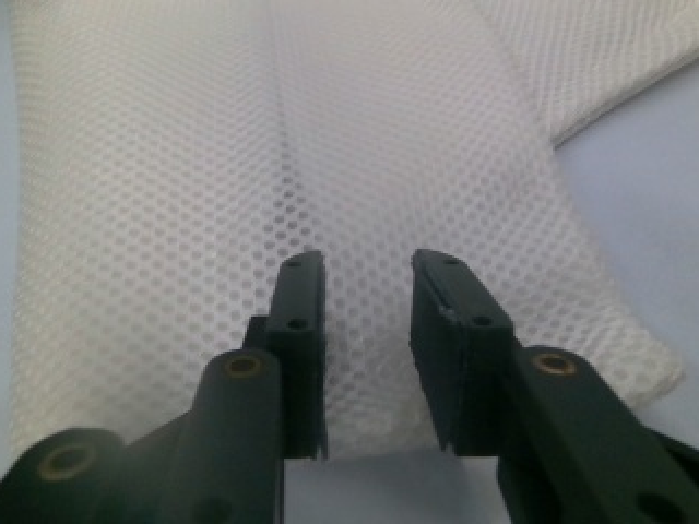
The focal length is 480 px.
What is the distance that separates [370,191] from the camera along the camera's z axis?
0.141m

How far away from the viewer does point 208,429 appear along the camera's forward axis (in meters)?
0.056

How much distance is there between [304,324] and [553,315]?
0.062 metres

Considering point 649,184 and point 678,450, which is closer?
point 678,450

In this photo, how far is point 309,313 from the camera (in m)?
0.079

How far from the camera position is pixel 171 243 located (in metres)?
0.117

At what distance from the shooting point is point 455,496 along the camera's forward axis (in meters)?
0.115

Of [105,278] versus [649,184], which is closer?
[105,278]

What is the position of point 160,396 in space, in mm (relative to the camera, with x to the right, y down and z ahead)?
(-38, 27, 93)

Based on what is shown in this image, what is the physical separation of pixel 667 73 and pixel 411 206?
0.120m

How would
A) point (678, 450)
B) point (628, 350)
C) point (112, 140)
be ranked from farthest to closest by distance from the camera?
point (112, 140)
point (628, 350)
point (678, 450)

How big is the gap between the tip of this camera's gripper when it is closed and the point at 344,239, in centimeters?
1.9

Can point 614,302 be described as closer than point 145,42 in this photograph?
Yes

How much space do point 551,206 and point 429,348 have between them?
74mm

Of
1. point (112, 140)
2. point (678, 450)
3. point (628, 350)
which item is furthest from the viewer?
point (112, 140)

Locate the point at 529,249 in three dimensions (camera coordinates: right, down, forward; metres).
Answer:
(0.046, -0.003, 0.125)

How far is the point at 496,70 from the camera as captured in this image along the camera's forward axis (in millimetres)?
174

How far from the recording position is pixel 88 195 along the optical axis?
0.126 metres

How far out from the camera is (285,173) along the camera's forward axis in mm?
139

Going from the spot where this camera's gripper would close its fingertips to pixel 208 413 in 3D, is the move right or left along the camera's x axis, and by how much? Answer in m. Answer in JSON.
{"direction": "left", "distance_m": 0.021}

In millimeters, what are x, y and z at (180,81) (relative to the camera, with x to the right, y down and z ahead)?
(-58, -62, 160)

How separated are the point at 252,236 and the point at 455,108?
89 mm

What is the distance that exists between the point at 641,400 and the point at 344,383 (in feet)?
0.196

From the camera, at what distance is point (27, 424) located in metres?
0.090

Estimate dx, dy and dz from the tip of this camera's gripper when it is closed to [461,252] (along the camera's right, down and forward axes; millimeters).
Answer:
(26, -9, 13)

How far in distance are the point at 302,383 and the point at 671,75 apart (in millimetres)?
191

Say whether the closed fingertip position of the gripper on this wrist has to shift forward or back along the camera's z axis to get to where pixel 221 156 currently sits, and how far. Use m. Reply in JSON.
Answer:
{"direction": "forward", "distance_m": 0.028}
